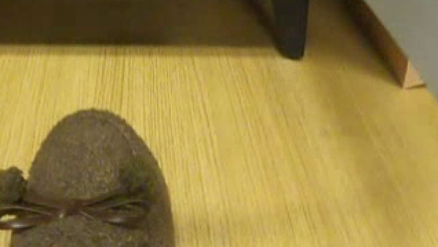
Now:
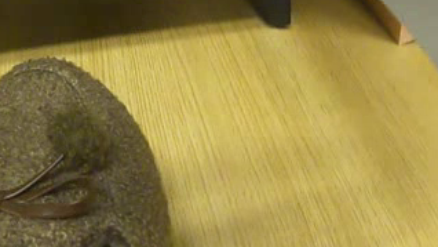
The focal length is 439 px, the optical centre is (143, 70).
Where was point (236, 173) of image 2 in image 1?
[232, 178]
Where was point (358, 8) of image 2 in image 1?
[369, 50]
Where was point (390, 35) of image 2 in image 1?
[396, 78]
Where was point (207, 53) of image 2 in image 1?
[222, 70]
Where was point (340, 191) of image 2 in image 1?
[328, 208]
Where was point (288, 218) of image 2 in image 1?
[275, 226]
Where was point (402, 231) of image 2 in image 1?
out of view
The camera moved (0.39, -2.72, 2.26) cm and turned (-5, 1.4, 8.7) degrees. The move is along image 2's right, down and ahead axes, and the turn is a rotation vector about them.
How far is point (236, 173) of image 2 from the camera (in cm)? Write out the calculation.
Same point in image 1: (232, 178)
Lens distortion: too large to triangulate
Estimated depth: about 28.2 cm
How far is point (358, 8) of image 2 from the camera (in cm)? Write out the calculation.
Same point in image 1: (369, 50)
Lens distortion: too large to triangulate
Estimated depth: about 40.0 cm
